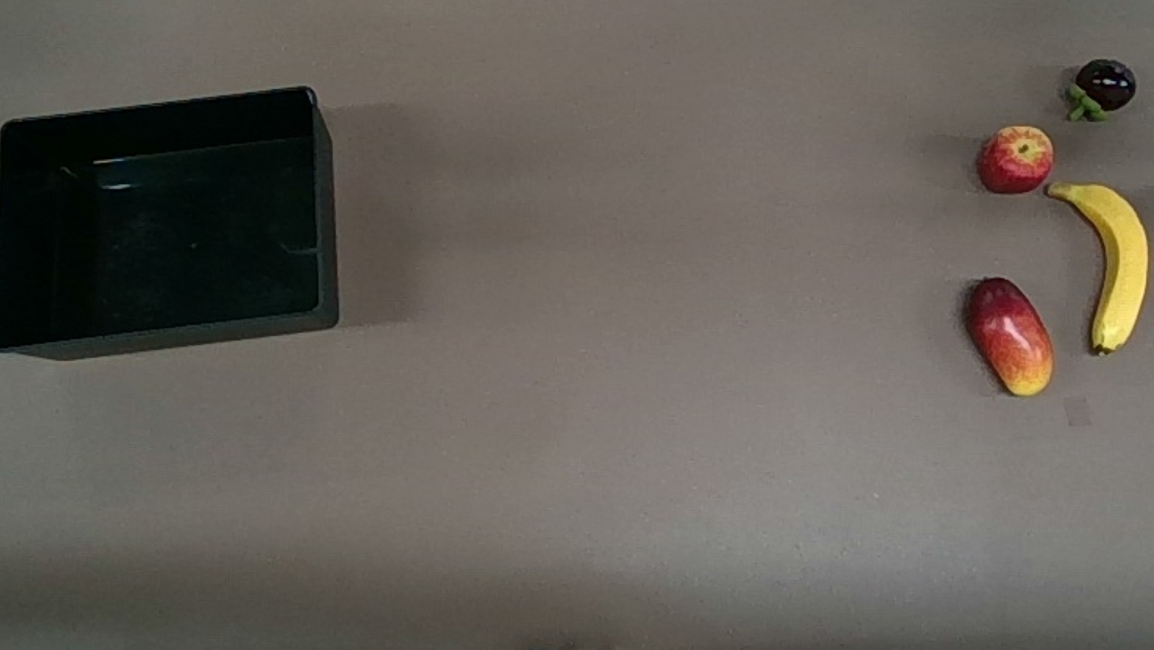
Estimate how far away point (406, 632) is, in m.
0.98
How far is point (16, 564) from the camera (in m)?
1.00
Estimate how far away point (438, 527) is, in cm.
100.6
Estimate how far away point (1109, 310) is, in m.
1.05
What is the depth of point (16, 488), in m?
1.02
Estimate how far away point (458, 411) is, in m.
1.05
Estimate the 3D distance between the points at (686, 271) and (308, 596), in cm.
49.9
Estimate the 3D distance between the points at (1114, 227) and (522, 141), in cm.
64.3
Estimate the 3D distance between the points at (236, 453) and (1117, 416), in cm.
89.8
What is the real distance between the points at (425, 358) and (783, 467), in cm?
38.3
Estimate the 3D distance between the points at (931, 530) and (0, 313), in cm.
93.6
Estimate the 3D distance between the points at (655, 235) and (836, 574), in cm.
38.6
